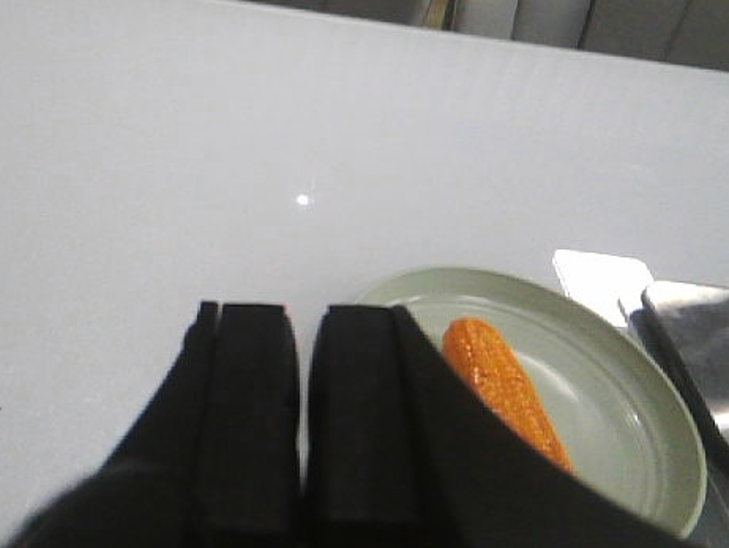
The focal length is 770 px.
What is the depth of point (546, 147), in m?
0.691
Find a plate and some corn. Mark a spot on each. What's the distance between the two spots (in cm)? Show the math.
Plate: pixel (622, 419), depth: about 43.2 cm
Corn: pixel (478, 354), depth: about 41.0 cm
Difference across the image: about 9.3 cm
Depth difference = 43.2 - 41.0 = 2.2 cm
Distance = sqrt(difference across the image^2 + depth difference^2) = sqrt(9.3^2 + 2.2^2) = 9.6 cm
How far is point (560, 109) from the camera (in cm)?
76.1
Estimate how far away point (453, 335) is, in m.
0.427
